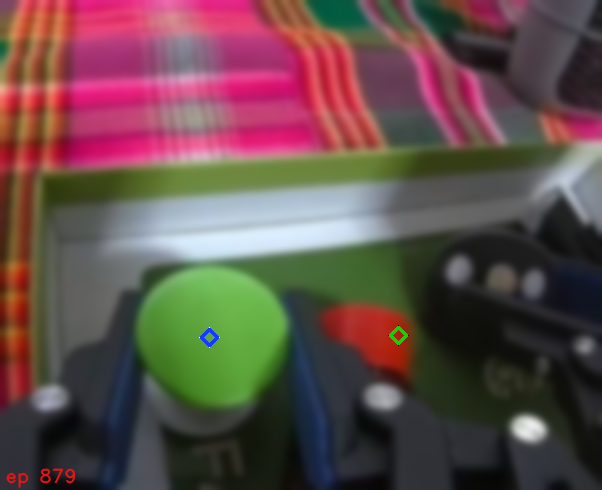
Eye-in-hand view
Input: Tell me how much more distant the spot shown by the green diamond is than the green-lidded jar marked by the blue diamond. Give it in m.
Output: 0.026
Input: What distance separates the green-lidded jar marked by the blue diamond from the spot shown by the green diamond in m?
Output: 0.052
